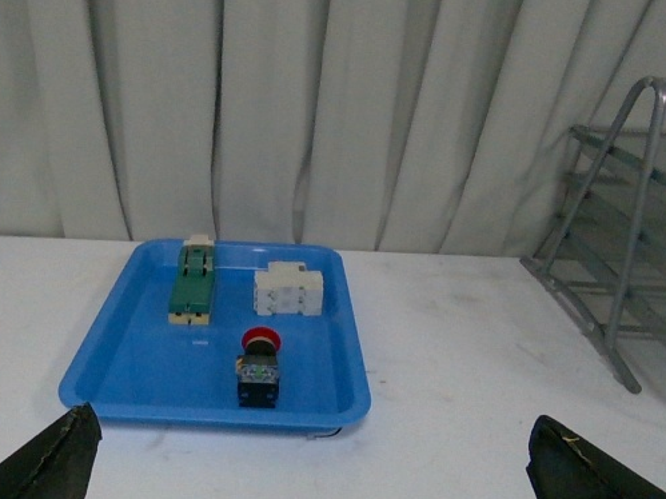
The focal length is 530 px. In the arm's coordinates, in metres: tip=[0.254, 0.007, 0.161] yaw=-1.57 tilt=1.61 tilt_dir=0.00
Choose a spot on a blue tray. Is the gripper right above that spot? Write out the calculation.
Blue tray: pixel (140, 367)
Spot straight below the gripper: below the picture
Gap right in the picture ≈ -0.112 m
Gap up in the picture ≈ 0.351 m
Picture right, in the arm's axes = (cos(yaw), sin(yaw)) = (cos(-1.57), sin(-1.57)) = (0.001, -1.000)
Picture up, in the arm's axes = (-sin(yaw), cos(yaw)) = (1.000, 0.001)
Move = gap right × picture right + gap up × picture up = -0.112 × (0.001, -1.000) + 0.351 × (1.000, 0.001) = (0.351, 0.112) m
Target = tip + move = (0.254, 0.007) + (0.351, 0.112) = (0.605, 0.119) m
Length of the move = √(0.351² + 0.112²) = 0.368 m
Lined up (within 0.02 m)? 0.368 ≥ 0.02, so no
